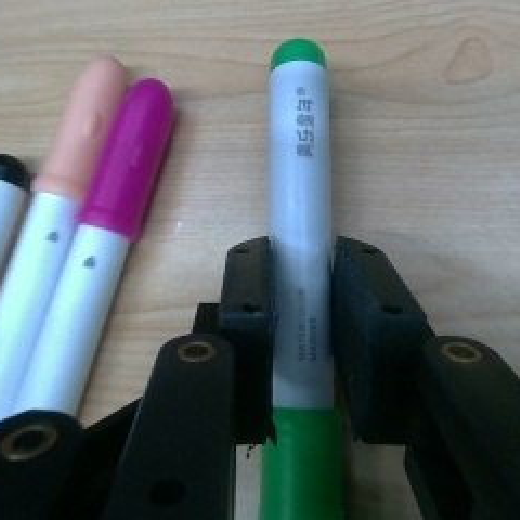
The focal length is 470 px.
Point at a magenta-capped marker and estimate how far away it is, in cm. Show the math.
Pixel: (115, 200)
Endpoints: (106, 146), (159, 165)
Span in the image = √((159 − 106)² + (165 − 146)²) = 56 px
Actual span ≈ 1.5 cm
Distance = focal length × actual span ÷ span in the image = 470 × 1.5 ÷ 56 = 12.6 cm
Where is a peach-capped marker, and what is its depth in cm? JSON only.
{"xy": [61, 180], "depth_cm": 13.0}
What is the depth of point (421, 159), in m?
0.123
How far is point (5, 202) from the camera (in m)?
0.138
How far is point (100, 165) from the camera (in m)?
0.128
